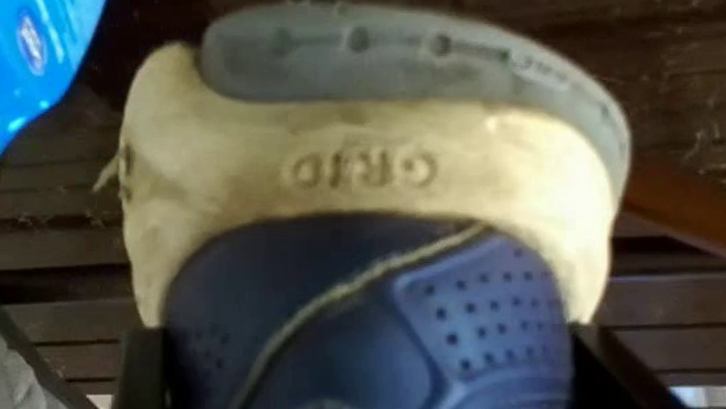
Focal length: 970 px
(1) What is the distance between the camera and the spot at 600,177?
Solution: 166 mm.
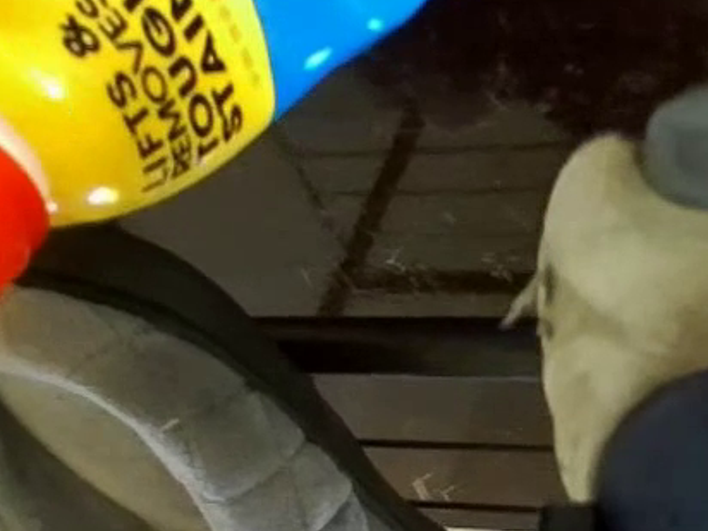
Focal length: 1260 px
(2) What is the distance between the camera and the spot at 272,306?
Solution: 600 mm.
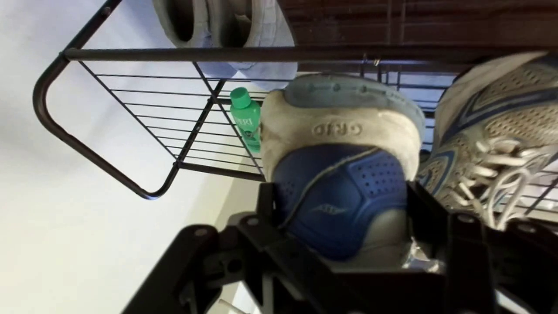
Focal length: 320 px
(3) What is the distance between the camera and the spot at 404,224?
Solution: 140 mm.
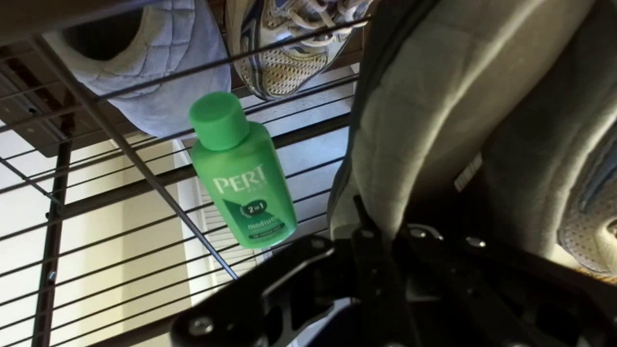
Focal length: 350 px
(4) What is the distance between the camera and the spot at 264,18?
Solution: 263 mm.
